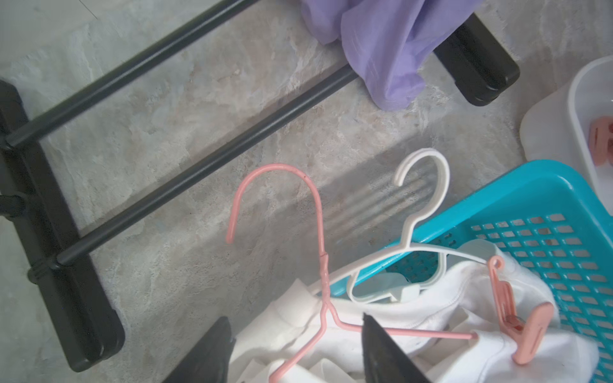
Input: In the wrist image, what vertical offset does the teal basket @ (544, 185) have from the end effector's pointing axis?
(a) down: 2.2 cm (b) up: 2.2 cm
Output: b
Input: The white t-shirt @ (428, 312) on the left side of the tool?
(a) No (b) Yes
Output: a
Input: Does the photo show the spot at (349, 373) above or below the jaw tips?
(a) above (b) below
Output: b
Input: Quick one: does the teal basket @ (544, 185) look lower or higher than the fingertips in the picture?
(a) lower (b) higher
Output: b
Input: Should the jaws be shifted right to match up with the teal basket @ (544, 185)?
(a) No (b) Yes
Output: b
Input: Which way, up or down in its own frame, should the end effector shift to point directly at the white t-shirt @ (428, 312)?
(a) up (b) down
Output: b
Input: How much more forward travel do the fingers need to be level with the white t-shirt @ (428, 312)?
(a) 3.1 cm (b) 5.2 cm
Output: b
